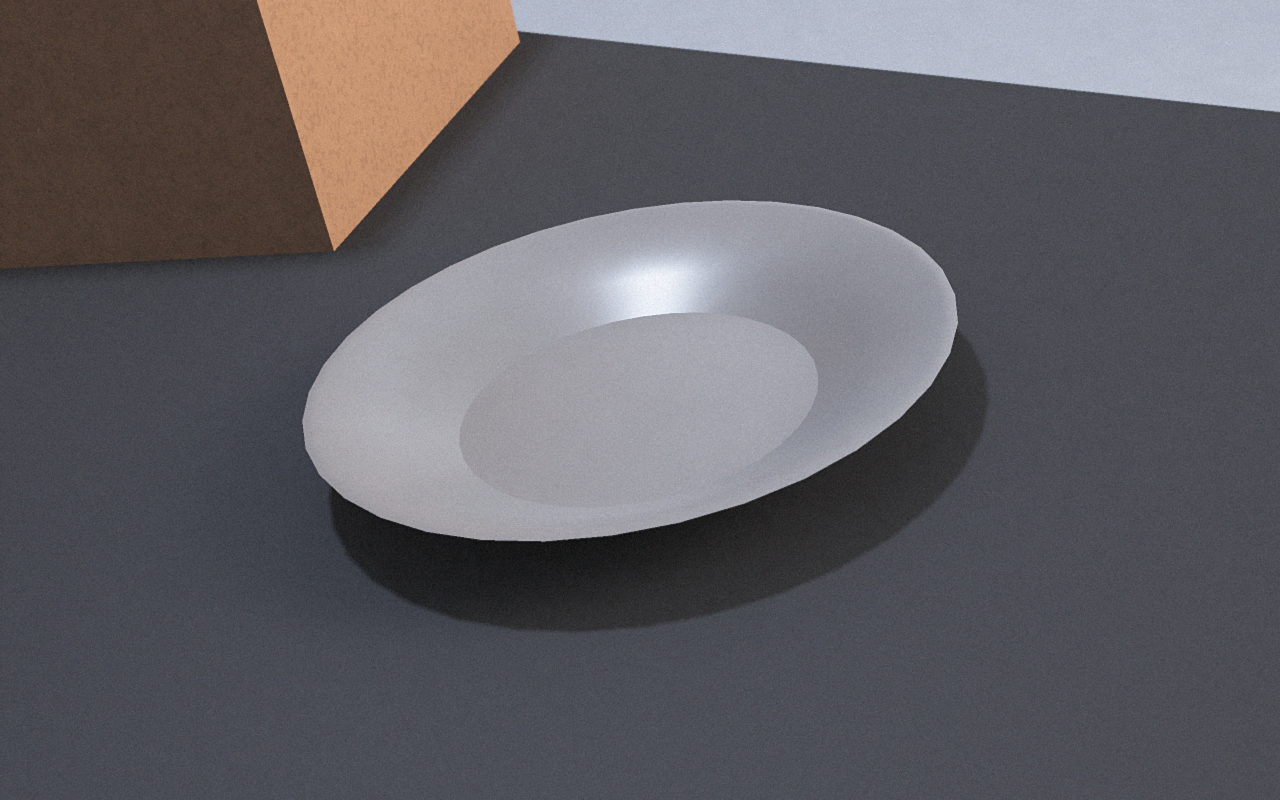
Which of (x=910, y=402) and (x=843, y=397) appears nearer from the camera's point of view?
(x=910, y=402)

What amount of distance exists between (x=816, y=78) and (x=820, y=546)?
11.69 inches

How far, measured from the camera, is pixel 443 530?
14.68 inches

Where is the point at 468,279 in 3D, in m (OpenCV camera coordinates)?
(-0.050, -0.035, 0.490)

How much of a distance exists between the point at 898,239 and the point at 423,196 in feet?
0.693

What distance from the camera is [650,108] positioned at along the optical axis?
0.636m

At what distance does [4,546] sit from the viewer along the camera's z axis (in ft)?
1.460

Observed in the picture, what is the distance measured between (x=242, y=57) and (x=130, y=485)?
15.8 cm

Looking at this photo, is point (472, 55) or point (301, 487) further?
point (472, 55)

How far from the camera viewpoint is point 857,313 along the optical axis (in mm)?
444

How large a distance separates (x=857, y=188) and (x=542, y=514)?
7.73 inches

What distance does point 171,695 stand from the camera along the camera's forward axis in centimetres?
37.5

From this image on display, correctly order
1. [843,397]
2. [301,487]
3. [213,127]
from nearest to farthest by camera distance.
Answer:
[843,397], [301,487], [213,127]

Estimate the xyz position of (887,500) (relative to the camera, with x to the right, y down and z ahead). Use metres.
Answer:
(0.057, 0.023, 0.388)

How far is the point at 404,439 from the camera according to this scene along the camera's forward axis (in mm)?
433

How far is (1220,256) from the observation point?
45.7 cm

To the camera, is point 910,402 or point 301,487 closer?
point 910,402

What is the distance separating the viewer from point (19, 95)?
1.884 ft

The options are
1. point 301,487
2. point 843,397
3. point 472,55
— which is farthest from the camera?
point 472,55

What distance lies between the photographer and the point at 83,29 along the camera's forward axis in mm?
553

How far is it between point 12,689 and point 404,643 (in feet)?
0.310

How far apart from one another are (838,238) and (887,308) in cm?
3.9

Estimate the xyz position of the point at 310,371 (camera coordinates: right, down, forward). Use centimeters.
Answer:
(-9.8, -0.9, 50.0)
